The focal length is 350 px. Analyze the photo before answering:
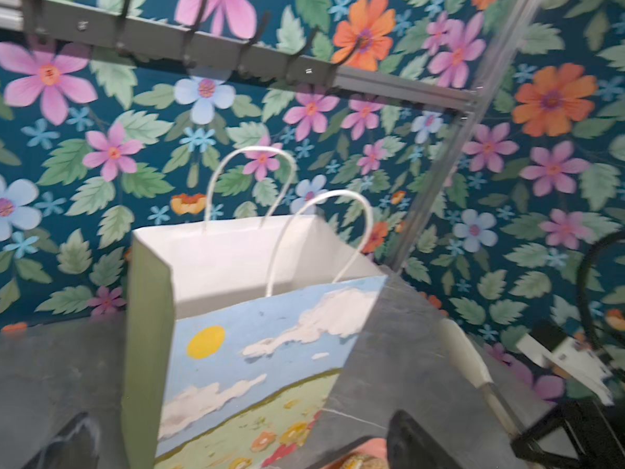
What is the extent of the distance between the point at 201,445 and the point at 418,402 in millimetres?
407

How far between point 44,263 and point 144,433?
299 millimetres

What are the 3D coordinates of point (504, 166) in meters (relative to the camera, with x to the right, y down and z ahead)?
(0.382, -0.131, 0.813)

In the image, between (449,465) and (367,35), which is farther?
(367,35)

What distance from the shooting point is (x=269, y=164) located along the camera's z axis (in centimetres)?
60.4

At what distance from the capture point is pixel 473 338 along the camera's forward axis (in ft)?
2.919

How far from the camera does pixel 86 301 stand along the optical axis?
50.6 cm

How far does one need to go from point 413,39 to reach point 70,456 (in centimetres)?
71.6

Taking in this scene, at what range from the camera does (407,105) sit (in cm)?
73.4

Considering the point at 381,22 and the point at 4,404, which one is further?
the point at 381,22

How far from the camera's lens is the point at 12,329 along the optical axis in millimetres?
448

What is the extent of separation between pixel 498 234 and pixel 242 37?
655mm

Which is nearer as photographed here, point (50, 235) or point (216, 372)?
point (216, 372)

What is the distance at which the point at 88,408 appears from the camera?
397 millimetres

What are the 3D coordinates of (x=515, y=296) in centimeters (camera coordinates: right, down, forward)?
(40.6, 12.0, 82.1)

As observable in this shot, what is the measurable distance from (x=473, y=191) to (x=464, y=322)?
0.930ft

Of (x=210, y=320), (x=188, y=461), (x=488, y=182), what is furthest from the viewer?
(x=488, y=182)

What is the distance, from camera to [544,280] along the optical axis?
782 millimetres

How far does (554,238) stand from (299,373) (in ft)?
2.047

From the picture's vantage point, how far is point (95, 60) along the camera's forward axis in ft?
1.199

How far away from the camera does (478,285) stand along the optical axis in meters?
0.872

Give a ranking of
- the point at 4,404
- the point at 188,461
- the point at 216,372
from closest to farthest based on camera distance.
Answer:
the point at 216,372, the point at 188,461, the point at 4,404

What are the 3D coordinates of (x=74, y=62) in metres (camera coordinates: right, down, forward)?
(-0.271, -0.183, 0.353)
